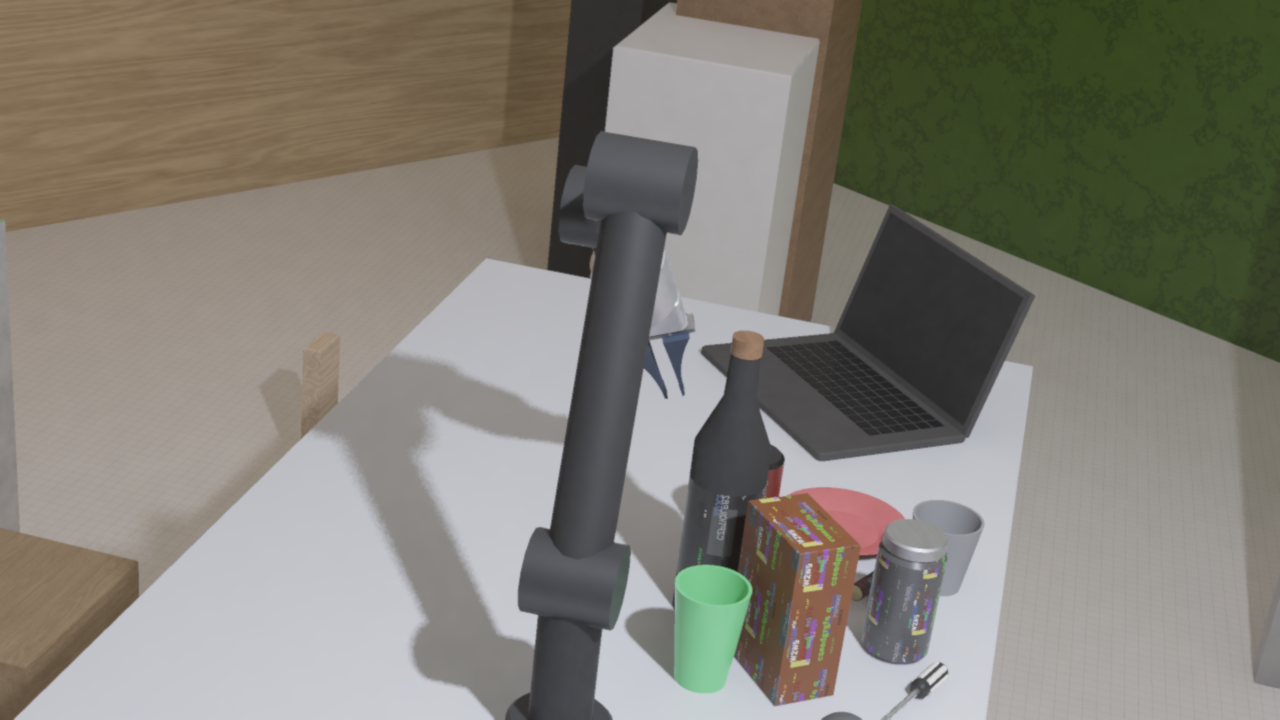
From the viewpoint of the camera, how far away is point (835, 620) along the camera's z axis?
1600 millimetres

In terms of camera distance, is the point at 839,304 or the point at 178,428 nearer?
the point at 178,428

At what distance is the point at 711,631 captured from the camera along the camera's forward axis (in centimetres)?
158.5

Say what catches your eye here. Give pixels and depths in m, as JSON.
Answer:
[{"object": "cup", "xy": [707, 625], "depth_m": 1.582}, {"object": "box", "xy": [795, 597], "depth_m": 1.567}]

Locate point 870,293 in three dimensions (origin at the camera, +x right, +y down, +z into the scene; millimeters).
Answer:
(314, -91, 2366)

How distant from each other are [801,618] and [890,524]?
16.0 centimetres

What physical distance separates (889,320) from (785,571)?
2.667ft

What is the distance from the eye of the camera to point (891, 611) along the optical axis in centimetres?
167.5

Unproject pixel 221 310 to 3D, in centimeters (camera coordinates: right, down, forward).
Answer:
(-106.4, -12.6, 441.5)

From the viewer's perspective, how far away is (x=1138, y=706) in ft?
10.596

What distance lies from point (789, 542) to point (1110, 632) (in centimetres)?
209.0

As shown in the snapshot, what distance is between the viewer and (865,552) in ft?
6.117

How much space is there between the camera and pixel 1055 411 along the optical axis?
4392mm

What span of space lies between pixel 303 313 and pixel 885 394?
8.228ft

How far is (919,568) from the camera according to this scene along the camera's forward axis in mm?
1651

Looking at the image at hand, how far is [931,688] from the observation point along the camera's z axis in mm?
1648

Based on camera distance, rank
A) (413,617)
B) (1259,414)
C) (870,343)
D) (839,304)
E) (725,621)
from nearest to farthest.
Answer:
1. (725,621)
2. (413,617)
3. (870,343)
4. (1259,414)
5. (839,304)

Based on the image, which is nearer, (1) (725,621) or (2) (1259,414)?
(1) (725,621)
